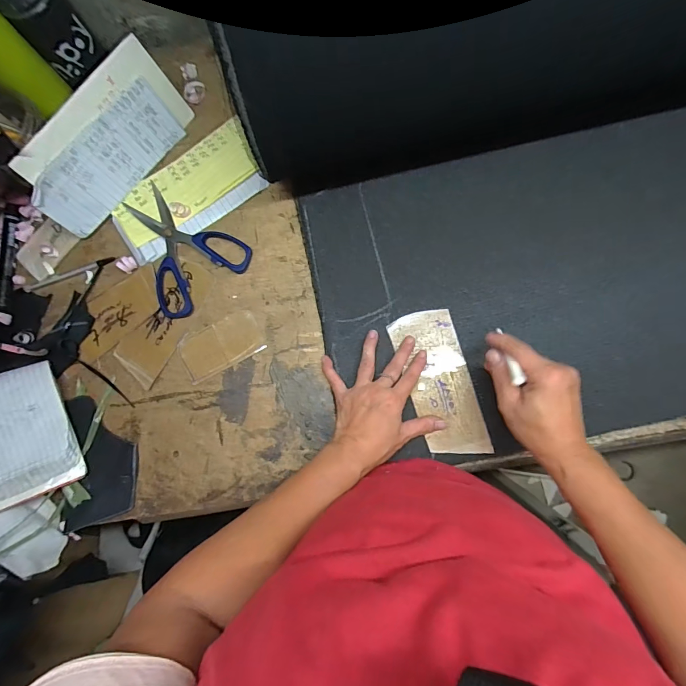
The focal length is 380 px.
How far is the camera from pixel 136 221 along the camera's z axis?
493 mm

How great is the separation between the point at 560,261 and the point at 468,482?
277 millimetres

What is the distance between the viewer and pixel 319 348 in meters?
0.46

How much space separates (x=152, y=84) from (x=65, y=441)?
1.419 ft

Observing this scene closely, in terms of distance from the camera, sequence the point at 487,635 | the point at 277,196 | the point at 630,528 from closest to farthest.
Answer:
the point at 487,635
the point at 630,528
the point at 277,196

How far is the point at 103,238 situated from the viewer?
0.49 meters

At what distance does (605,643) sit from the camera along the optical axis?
0.19 meters

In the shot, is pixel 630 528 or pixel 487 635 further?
pixel 630 528

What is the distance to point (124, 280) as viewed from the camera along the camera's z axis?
0.48m

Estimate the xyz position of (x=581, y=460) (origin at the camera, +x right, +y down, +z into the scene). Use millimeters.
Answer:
(197, 98, 319)

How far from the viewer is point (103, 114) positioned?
44.3cm

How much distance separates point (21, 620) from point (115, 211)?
53.2 cm

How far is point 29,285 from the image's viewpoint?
486 mm

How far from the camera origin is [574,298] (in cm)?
44.1

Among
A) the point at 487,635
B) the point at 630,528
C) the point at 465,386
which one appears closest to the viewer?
the point at 487,635

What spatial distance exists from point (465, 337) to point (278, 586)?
1.049 feet

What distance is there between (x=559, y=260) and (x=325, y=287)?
27.4 centimetres

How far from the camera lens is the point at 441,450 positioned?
42.6 centimetres

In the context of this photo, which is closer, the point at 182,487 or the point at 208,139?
the point at 182,487

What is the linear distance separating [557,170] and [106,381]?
606mm

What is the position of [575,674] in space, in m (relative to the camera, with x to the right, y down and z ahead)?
(0.100, 0.143, 0.165)

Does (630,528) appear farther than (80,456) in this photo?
No

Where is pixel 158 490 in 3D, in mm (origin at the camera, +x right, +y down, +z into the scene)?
(-218, 175, 446)
